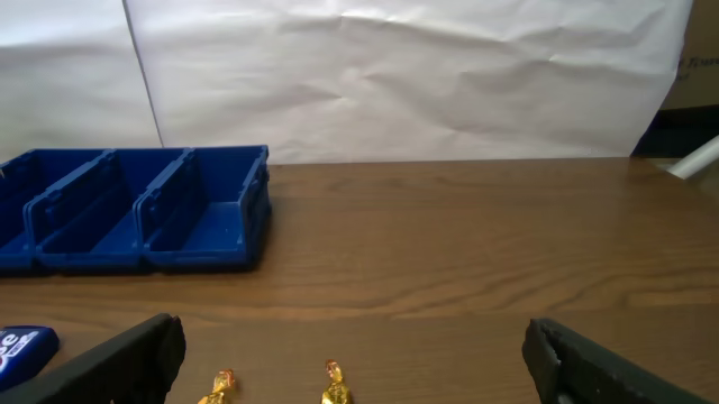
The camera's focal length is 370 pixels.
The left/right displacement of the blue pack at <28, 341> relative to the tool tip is 0.248 metres to the left.
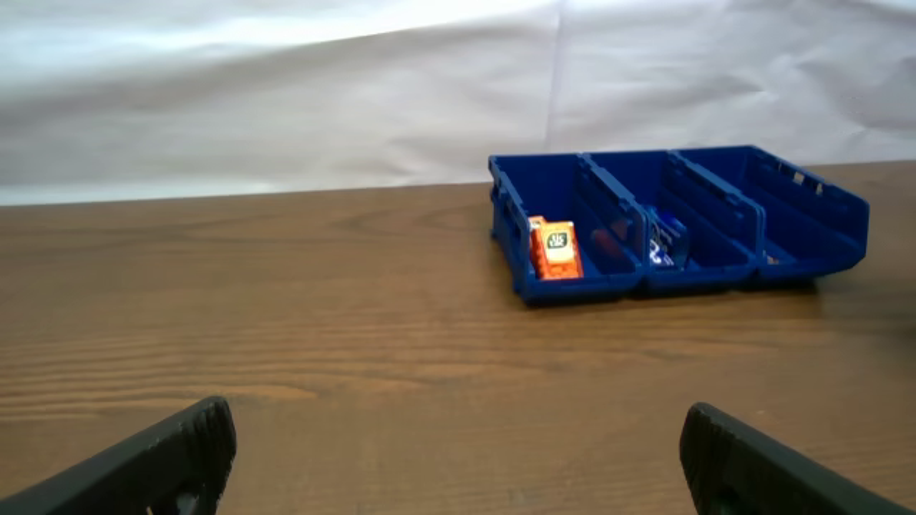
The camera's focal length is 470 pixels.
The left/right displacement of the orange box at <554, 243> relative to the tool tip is 0.072 metres to the right.
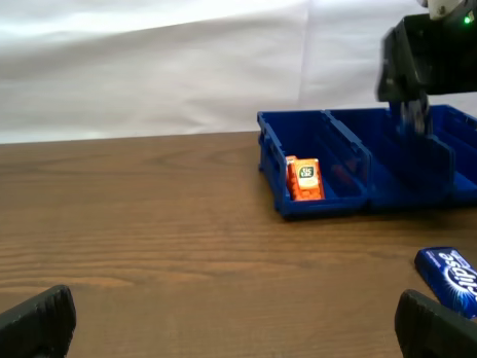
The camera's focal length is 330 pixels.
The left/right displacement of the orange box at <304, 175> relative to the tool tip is 0.072 metres to the right.
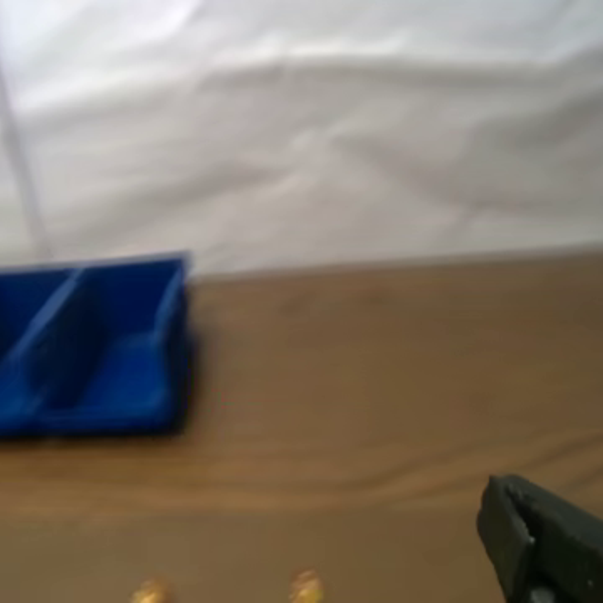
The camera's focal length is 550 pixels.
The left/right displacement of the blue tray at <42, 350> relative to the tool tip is 0.140 metres to the left.
